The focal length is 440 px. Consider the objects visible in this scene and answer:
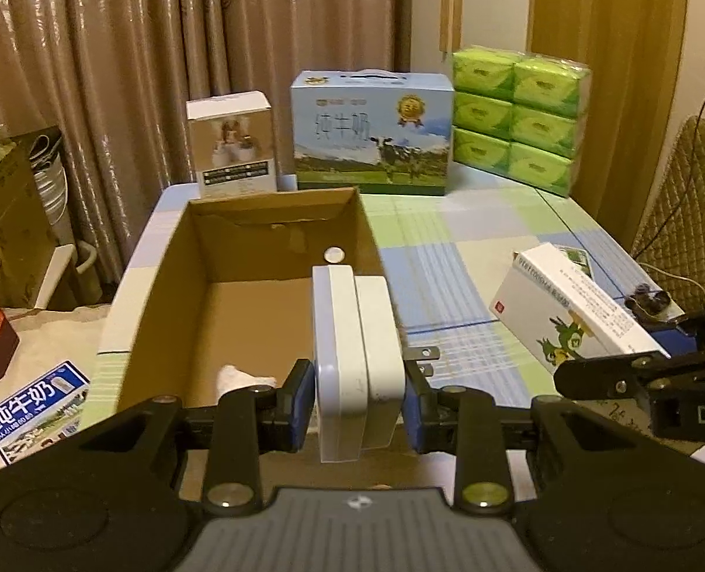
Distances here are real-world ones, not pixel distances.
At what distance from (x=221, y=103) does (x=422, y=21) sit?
96.3 cm

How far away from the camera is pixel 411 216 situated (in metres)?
0.723

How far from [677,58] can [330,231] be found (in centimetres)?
104.4

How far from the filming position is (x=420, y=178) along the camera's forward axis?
2.482 feet

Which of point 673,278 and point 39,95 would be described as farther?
point 39,95

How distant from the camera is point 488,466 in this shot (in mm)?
70

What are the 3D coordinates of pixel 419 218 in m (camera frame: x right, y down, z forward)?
(0.111, -0.114, 0.718)

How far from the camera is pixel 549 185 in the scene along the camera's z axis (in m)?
0.779

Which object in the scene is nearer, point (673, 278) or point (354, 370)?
point (354, 370)

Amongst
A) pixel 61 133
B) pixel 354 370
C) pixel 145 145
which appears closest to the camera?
pixel 354 370

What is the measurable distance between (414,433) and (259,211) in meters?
0.453

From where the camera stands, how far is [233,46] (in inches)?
53.18

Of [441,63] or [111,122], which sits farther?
[111,122]

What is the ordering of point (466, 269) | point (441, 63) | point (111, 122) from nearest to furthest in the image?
point (466, 269)
point (441, 63)
point (111, 122)

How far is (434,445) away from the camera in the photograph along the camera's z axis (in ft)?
0.336

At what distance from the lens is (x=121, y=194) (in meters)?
1.555

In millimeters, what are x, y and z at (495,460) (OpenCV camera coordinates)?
(25, 32, 71)

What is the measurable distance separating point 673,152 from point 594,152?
9.04 inches

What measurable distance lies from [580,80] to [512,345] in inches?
19.17

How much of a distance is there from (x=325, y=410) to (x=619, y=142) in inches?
44.16

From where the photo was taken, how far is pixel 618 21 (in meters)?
0.712

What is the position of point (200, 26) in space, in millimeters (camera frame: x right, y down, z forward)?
(-532, -888, 1245)

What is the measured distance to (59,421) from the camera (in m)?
0.567
